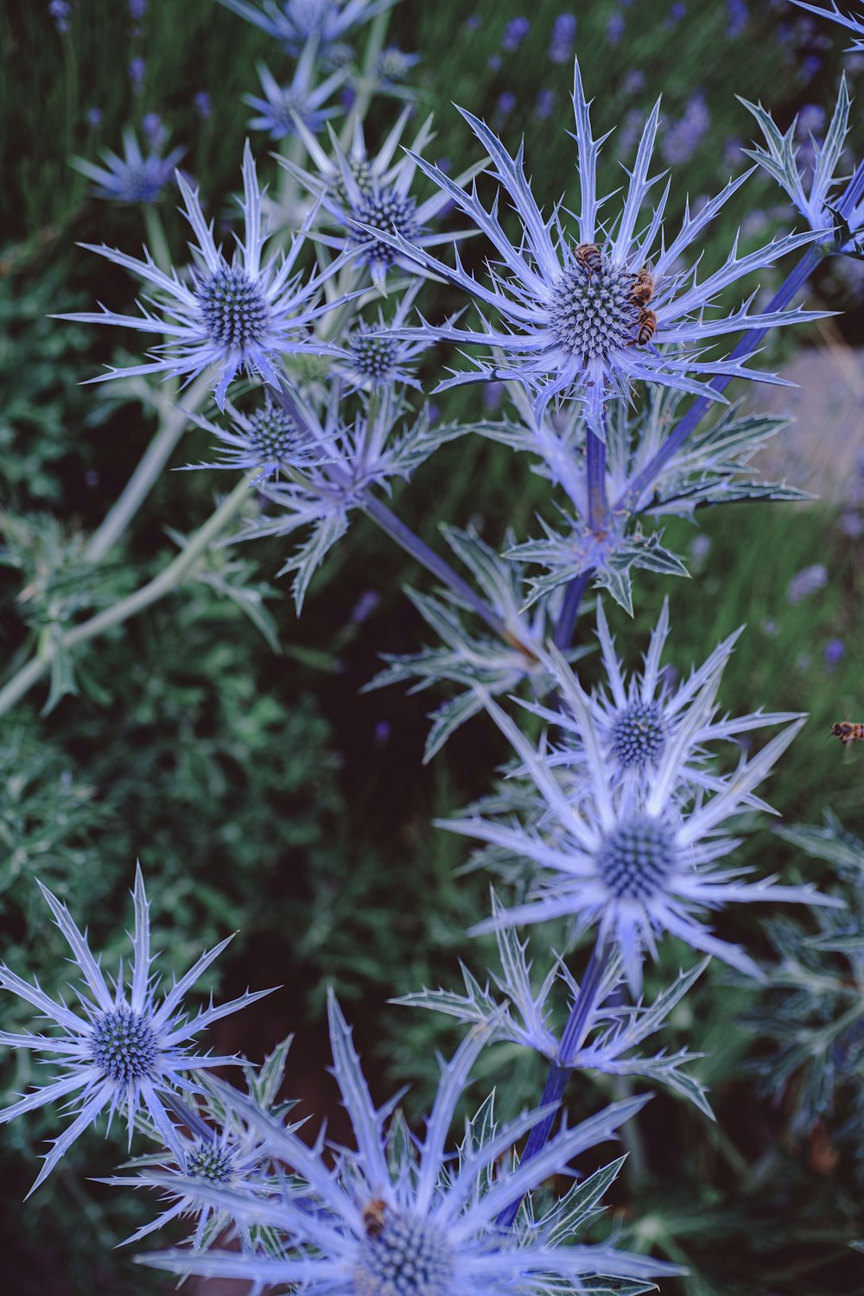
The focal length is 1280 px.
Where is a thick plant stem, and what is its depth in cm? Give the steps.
Location: (565, 1060)
Endpoints: (505, 1226), (604, 943)
Apparent size = √((604 - 505)² + (1226 - 943)²) = 300 px
Real size ≈ 8.0 cm
Distance = focal length × real size / apparent size = 1280 × 8.0 / 300 = 34.1 cm
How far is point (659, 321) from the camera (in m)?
0.370
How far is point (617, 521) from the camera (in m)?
0.417
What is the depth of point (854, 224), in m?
0.367
